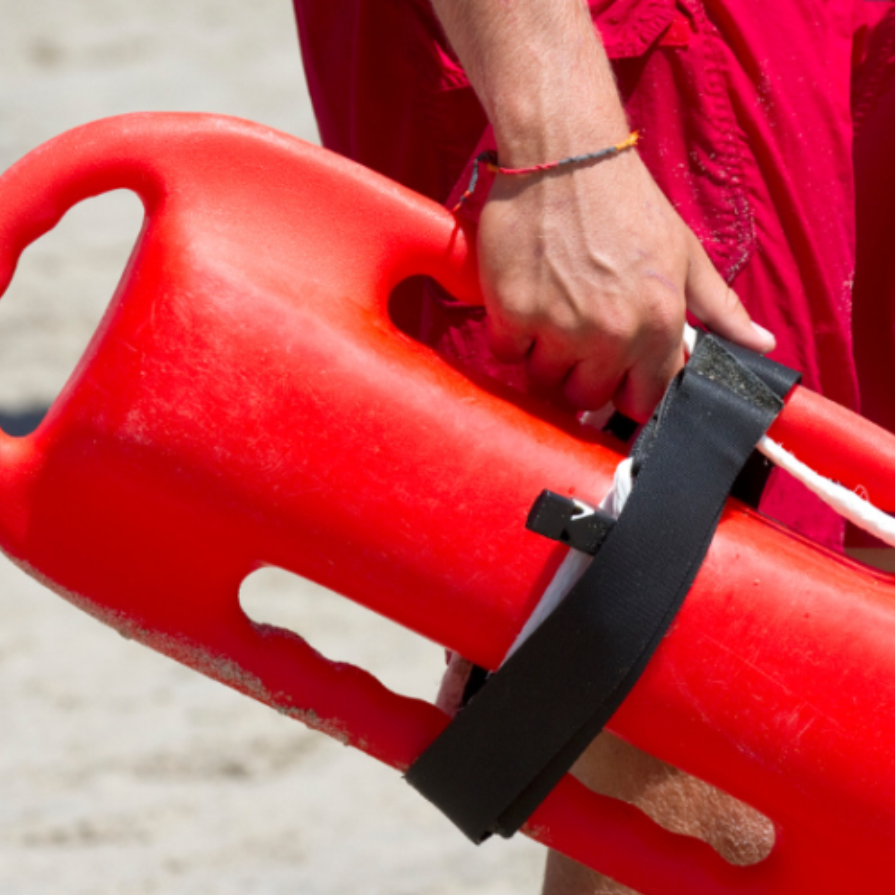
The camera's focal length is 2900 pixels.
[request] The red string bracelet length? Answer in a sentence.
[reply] It's about 0.1 m long.
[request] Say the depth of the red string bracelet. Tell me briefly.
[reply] Close to 1.2 m.
